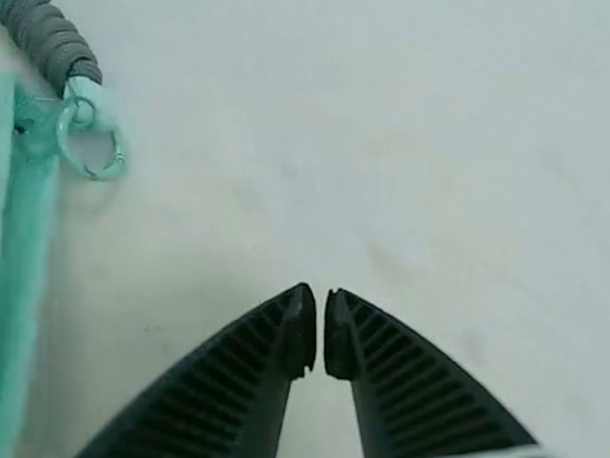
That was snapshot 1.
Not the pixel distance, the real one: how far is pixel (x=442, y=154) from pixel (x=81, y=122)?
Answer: 4.6 inches
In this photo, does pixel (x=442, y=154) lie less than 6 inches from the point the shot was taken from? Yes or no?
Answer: No
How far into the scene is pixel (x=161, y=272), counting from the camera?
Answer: 7.6 inches
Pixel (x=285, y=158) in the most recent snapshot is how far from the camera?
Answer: 7.7 inches
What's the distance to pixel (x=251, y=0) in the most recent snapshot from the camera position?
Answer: 8.2 inches
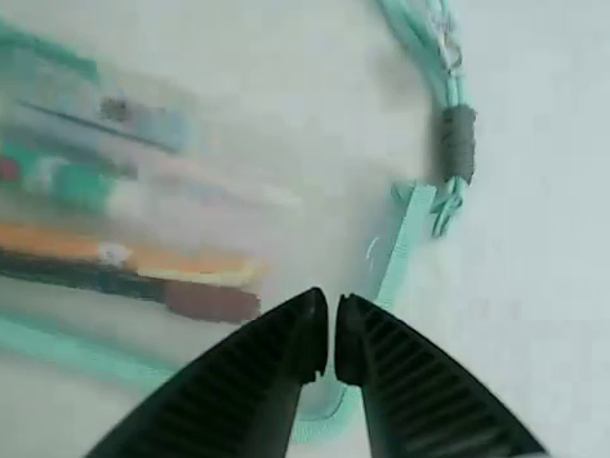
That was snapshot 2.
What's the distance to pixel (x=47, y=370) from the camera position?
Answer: 10.4 inches
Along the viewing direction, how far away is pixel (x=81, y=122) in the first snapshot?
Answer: 7.6 inches
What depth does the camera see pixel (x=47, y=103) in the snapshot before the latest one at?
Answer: 7.7 inches
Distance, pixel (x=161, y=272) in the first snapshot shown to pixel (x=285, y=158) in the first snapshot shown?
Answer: 2.2 inches
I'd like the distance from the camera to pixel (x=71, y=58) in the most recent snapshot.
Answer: 10.9 inches
